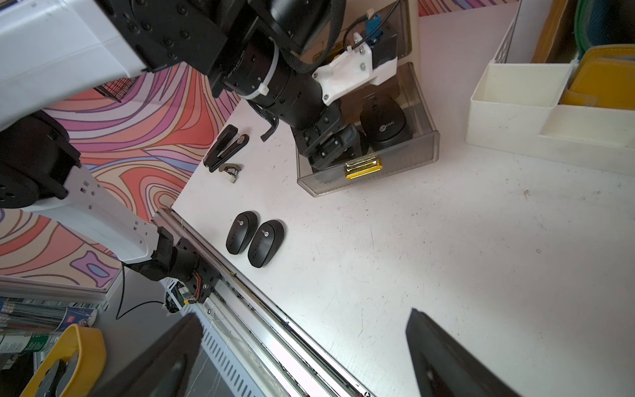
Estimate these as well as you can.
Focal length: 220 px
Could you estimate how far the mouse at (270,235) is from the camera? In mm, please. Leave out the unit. 451
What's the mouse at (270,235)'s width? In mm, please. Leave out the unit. 56
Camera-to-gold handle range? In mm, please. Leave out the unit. 326
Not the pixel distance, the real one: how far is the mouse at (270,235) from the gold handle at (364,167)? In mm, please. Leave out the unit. 232
